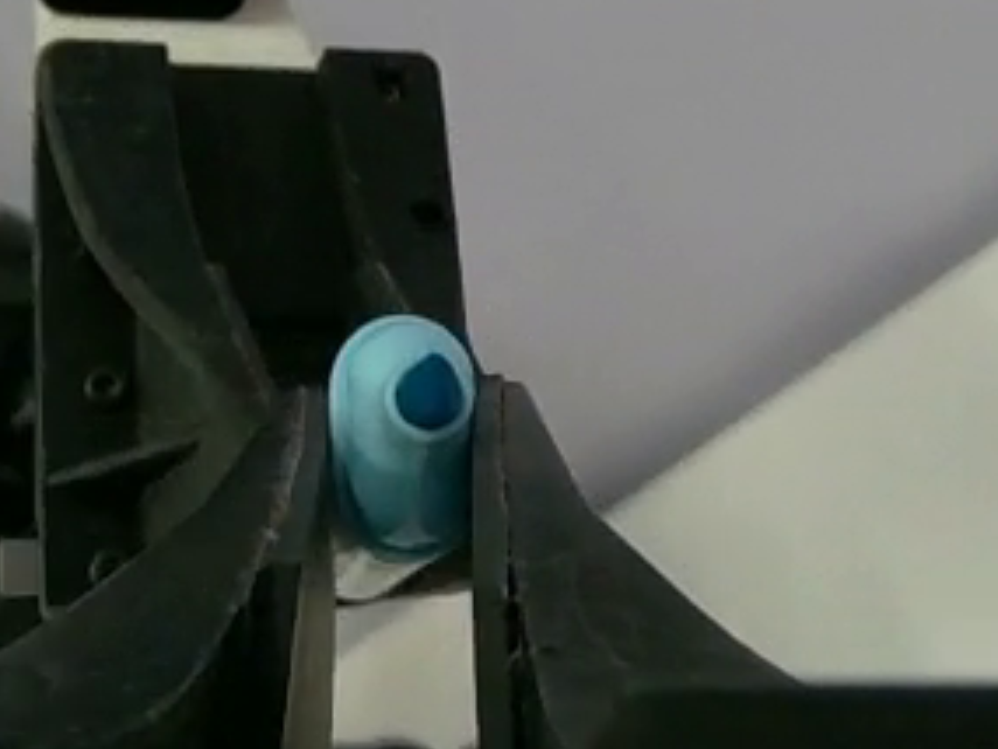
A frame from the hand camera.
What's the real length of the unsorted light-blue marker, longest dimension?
0.9 inches
